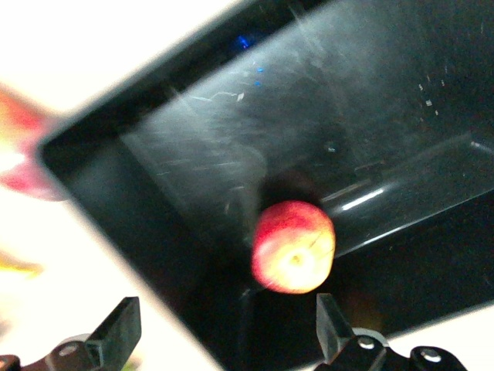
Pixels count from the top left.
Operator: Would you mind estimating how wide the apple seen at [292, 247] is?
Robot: 6.5 cm
